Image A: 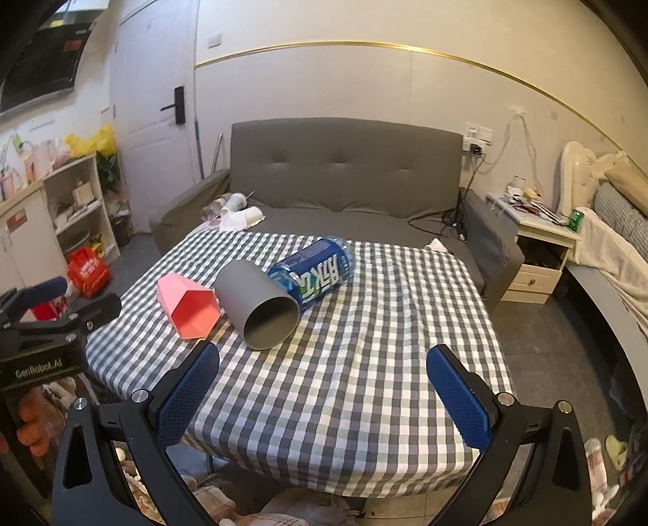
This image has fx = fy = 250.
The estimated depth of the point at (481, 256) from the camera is 31.8 inches.
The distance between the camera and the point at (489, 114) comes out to 34.2 inches.
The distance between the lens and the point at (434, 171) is 39.7 inches.
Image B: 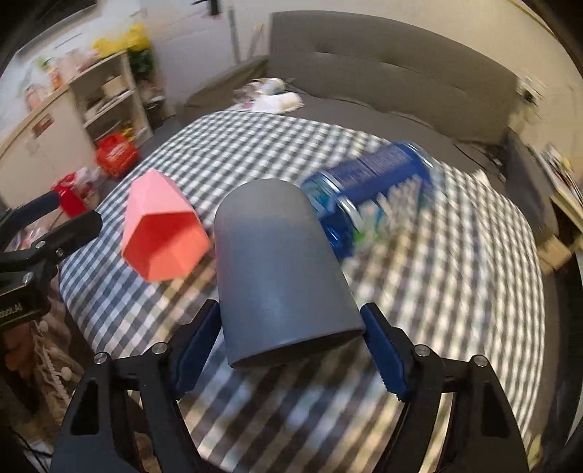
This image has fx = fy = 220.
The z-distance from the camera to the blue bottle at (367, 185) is 5.0 inches.
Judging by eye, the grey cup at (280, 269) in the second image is 3.5 inches from the camera.
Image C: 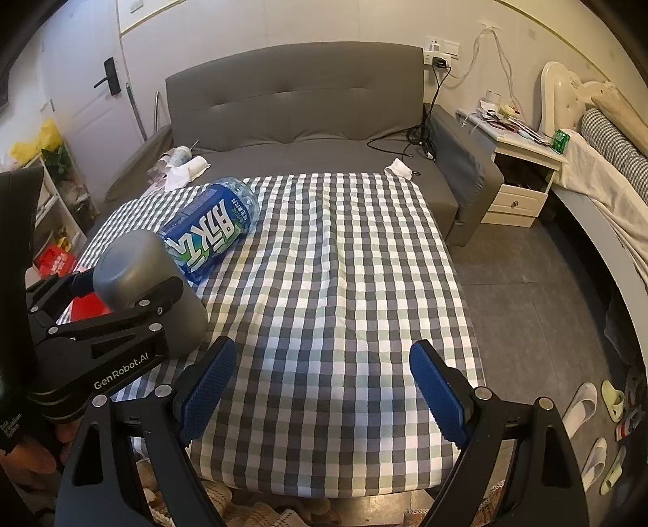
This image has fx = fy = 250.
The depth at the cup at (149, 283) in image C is 5.5 inches.
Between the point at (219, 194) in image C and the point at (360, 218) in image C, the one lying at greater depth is the point at (360, 218) in image C.
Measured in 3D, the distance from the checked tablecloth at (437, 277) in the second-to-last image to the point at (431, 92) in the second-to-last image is 35.8 inches.
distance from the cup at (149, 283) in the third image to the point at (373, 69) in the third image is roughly 41.6 inches
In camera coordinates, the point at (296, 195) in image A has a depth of 46.1 inches.
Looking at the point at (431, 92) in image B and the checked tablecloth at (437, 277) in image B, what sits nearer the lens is the checked tablecloth at (437, 277) in image B.
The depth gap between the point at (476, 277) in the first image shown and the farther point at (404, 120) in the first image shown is 10.0 inches.
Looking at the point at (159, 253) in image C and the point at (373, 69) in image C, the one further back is the point at (373, 69) in image C.
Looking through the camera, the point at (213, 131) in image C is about 36.2 inches away.
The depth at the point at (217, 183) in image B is 8.9 inches.
